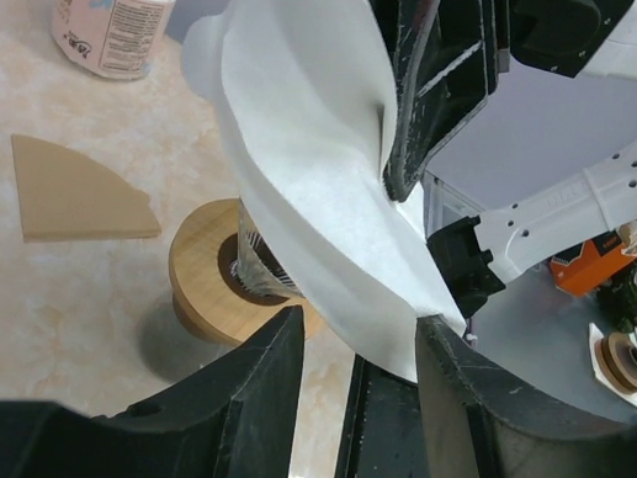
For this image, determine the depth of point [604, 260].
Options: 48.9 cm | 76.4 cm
76.4 cm
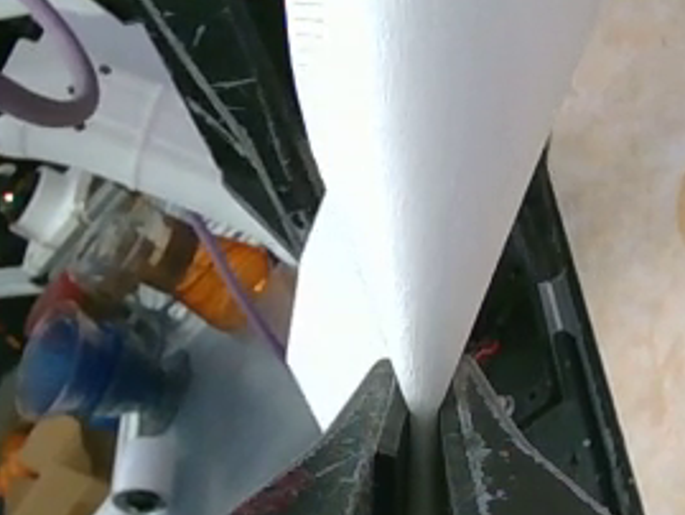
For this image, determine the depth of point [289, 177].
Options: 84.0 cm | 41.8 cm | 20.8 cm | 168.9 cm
20.8 cm
